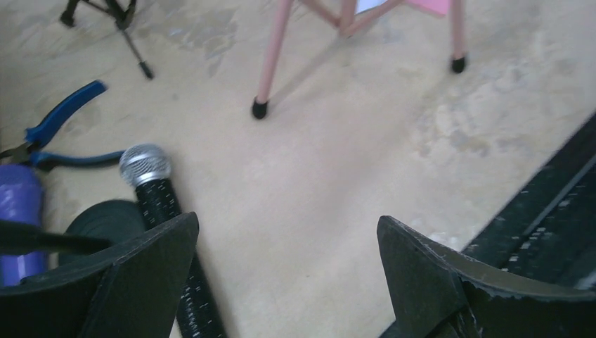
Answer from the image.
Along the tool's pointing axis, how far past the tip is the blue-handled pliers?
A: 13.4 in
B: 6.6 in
B
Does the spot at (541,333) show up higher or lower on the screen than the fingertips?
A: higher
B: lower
B
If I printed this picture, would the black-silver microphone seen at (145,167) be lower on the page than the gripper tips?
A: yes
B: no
B
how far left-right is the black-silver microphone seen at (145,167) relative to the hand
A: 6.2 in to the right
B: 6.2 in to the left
B
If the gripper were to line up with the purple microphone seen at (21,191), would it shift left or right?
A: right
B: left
B
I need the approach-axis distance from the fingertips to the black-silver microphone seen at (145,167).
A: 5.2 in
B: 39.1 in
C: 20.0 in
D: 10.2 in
A
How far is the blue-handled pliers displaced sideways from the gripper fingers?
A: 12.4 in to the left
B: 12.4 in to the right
A
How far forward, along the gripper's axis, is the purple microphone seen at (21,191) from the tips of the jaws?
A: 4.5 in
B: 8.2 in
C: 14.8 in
A
